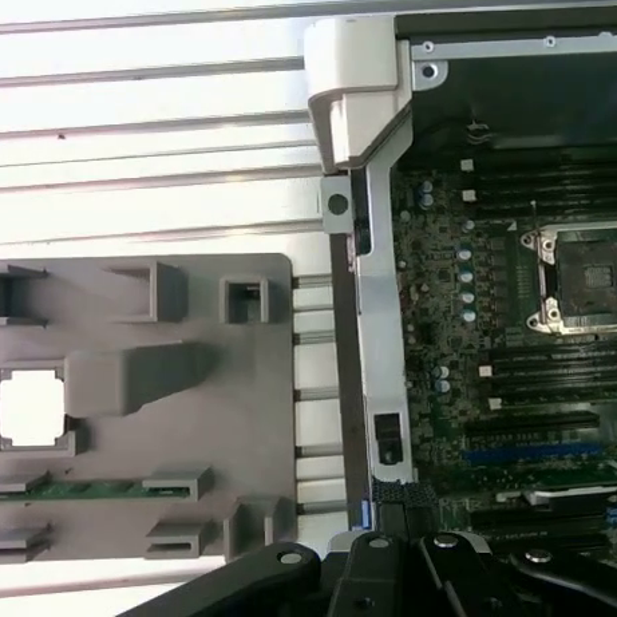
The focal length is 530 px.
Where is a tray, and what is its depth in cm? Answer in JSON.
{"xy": [185, 376], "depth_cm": 33.9}
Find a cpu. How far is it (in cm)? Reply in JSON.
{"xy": [32, 411], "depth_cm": 34.8}
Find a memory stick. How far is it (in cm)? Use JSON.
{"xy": [93, 487], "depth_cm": 35.3}
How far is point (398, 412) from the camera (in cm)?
20.6
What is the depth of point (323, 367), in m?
0.375
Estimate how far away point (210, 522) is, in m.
0.361
